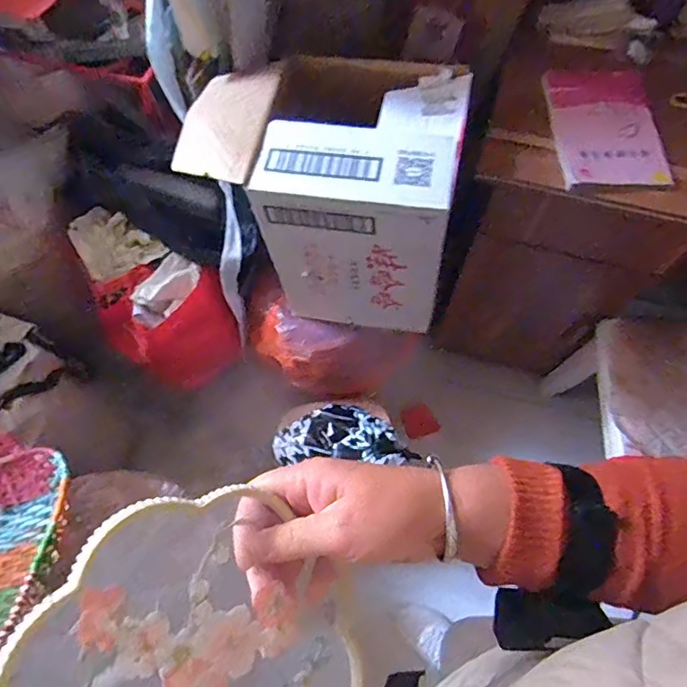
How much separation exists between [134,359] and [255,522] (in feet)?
2.849

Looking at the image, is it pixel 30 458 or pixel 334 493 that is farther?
pixel 30 458

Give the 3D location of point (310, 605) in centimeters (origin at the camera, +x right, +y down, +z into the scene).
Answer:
(-2.0, 16.1, 31.6)

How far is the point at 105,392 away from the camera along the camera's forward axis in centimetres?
105.2

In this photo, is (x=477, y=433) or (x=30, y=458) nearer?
(x=30, y=458)

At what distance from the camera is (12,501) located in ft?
2.684

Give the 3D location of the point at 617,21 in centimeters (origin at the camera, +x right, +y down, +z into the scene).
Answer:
(40.5, -47.6, 76.1)

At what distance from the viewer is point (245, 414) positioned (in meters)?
1.226

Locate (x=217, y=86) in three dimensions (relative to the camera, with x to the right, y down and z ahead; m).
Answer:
(-0.179, -0.364, 0.731)

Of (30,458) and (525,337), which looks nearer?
(30,458)

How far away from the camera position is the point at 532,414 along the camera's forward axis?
126.9 cm

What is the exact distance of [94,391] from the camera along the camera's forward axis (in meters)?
1.027

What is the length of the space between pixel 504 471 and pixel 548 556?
5.1cm

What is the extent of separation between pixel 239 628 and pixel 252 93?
0.660 m

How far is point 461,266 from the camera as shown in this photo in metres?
1.061

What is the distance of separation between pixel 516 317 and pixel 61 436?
95.3 centimetres

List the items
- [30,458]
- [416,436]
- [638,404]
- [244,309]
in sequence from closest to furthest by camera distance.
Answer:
[30,458] → [638,404] → [244,309] → [416,436]

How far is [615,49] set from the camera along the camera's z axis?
0.779 meters

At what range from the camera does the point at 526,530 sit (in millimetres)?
289

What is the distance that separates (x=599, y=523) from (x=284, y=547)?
0.180m

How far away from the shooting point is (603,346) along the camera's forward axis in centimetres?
92.2

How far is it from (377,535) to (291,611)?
79 millimetres

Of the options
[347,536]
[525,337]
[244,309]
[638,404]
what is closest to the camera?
[347,536]
